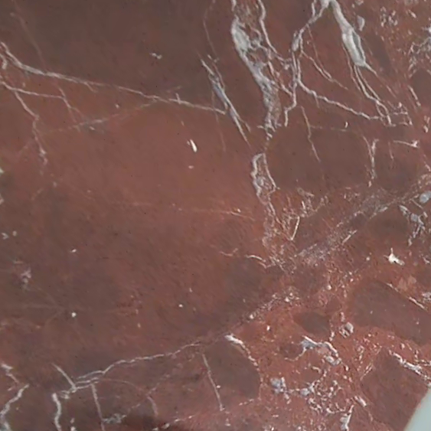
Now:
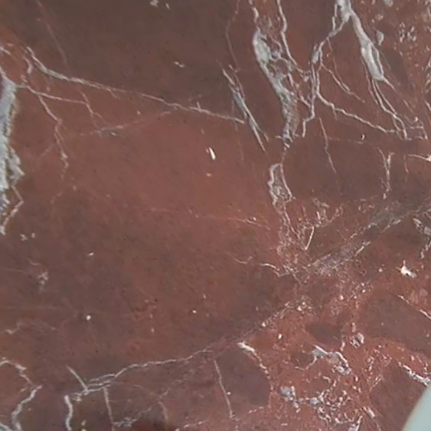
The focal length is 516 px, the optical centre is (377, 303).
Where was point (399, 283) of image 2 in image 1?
[388, 271]
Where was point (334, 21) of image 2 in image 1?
[313, 8]
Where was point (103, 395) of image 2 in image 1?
[91, 392]
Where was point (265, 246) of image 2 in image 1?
[250, 238]
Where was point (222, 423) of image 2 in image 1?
[212, 417]
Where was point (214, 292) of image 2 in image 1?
[200, 286]
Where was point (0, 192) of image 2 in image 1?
out of view
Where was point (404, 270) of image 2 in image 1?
[392, 258]
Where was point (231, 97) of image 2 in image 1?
[211, 88]
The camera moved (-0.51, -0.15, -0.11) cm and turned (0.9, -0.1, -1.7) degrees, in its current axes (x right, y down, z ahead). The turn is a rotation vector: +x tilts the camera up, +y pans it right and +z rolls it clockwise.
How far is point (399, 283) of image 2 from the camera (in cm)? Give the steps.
In image 1: (388, 271)
Lens distortion: small
With the camera's turn undone = (388, 271) rotated by (-0.9, 0.1, 1.7) degrees = (390, 279)
Disparity in x = 390 - 399 = -9 px, too small to triangulate
Depth ≈ 25.2 cm
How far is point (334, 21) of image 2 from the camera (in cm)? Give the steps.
In image 1: (313, 8)
Lens distortion: small, but non-square pixels can throw off triangulation
Depth ≈ 23.5 cm
